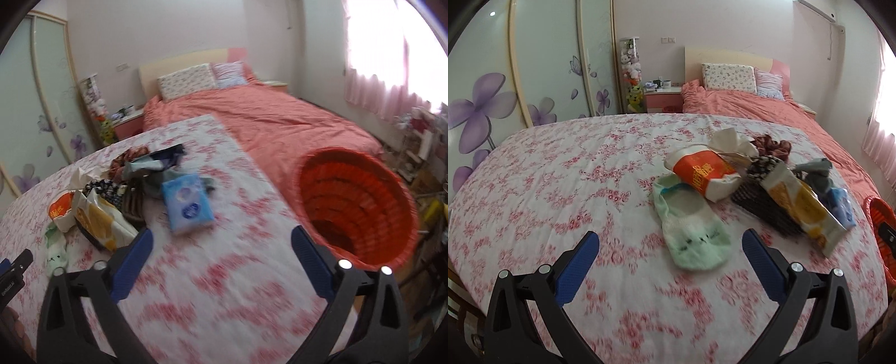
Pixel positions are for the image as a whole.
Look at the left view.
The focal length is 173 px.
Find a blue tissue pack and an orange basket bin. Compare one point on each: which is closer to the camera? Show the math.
Blue tissue pack: pixel (187, 203), depth ~ 20.0 cm
Orange basket bin: pixel (355, 207), depth ~ 33.3 cm
Compare the depths: 20.0 < 33.3
Closer: blue tissue pack
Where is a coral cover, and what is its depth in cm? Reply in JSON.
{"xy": [266, 121], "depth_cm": 105.4}
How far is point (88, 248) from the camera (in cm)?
18.3
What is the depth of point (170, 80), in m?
1.698
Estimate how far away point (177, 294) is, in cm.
14.1
